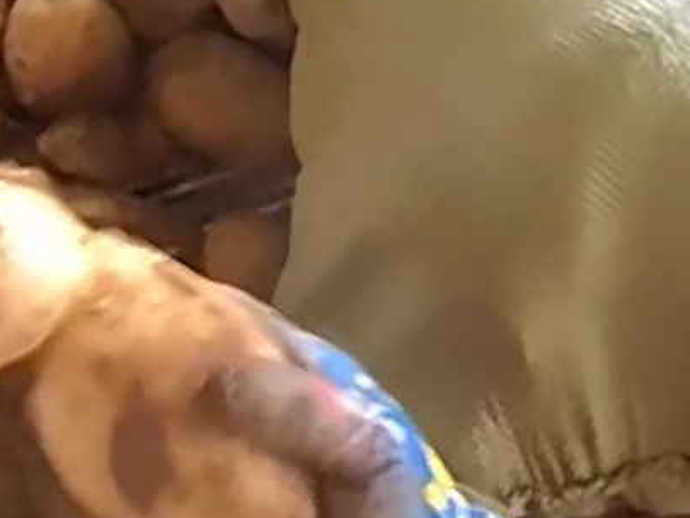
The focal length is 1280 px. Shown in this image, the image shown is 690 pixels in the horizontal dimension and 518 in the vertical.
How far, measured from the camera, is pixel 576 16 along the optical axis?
51.6cm

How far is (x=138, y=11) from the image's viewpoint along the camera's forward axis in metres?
0.74

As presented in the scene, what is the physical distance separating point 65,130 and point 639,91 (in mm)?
331

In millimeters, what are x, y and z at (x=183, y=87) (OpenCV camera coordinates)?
(-92, -98, 725)

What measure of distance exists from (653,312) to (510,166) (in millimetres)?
87

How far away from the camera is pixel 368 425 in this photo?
1.303ft

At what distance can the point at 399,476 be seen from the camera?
1.330ft

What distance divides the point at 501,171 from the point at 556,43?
5.6 centimetres

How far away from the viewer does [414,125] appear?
0.55 m

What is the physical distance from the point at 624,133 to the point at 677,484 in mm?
176

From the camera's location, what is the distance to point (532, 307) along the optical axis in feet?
1.74

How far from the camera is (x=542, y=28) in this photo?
1.702ft

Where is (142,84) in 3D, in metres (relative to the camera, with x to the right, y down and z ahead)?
(-0.118, -0.101, 0.738)

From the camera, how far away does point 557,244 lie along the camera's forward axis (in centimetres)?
52.2

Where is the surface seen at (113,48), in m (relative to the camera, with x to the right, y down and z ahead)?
(-0.130, -0.118, 0.710)

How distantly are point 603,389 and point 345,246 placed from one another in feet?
0.42

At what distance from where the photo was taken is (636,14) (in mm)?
512
